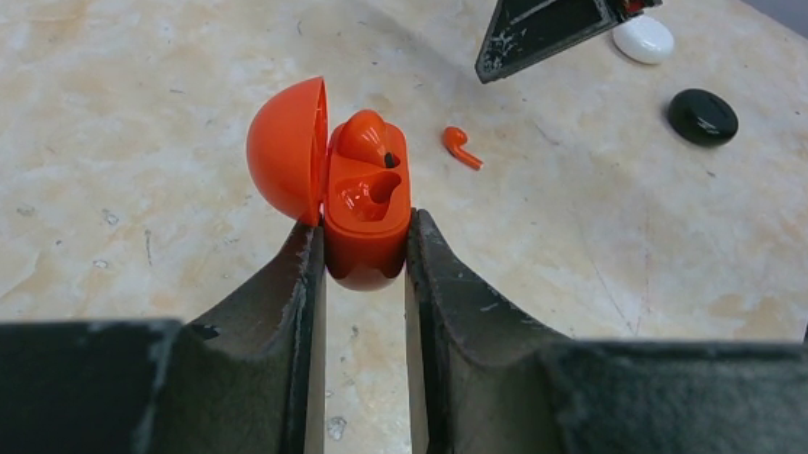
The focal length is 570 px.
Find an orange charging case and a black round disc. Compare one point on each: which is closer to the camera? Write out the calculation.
Orange charging case: pixel (303, 173), depth ≈ 12.1 cm
Black round disc: pixel (699, 115), depth ≈ 40.5 cm
Compare the depths: 12.1 < 40.5
Closer to the camera: orange charging case
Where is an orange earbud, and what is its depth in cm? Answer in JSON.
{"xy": [454, 137], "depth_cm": 35.3}
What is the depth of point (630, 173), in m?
0.378
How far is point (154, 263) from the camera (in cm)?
26.7
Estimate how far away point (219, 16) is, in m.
0.385
